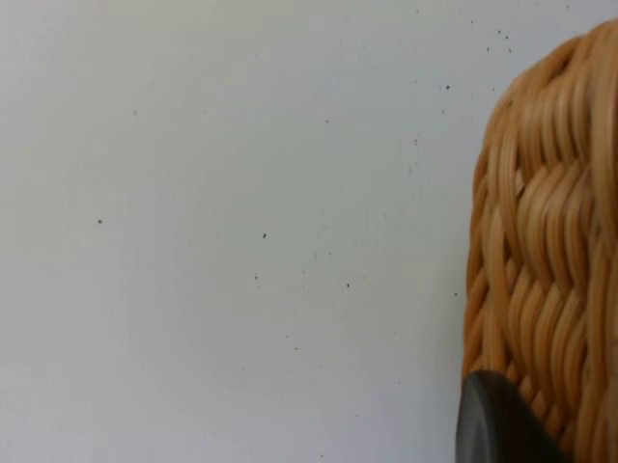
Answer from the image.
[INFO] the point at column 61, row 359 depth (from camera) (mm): 175
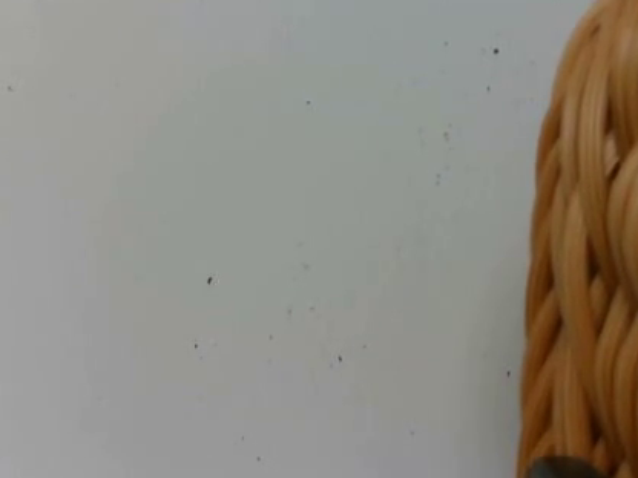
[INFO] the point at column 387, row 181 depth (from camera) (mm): 217
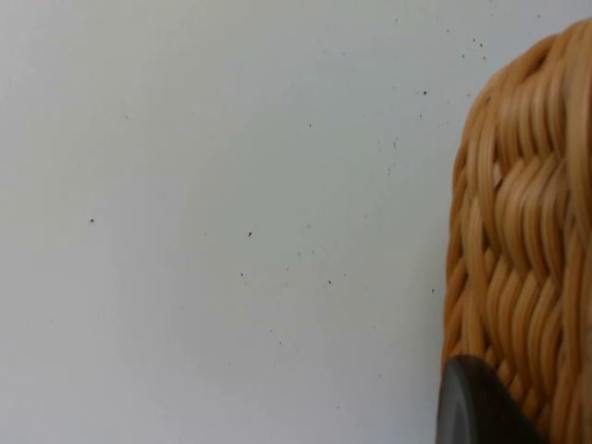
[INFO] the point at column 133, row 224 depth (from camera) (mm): 181
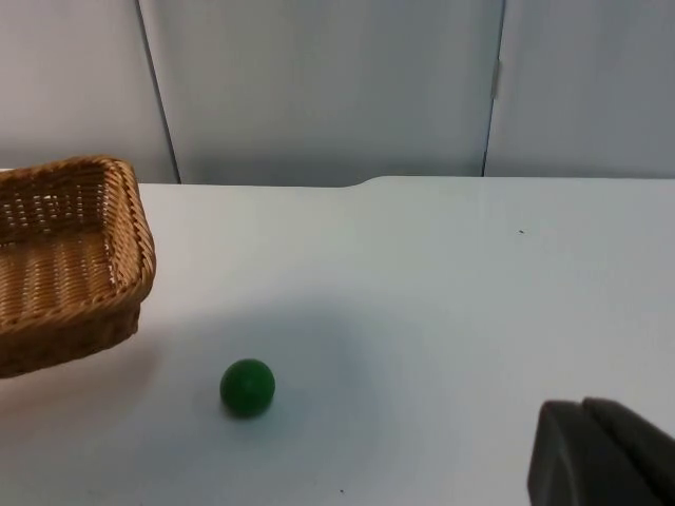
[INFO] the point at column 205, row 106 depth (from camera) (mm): 809
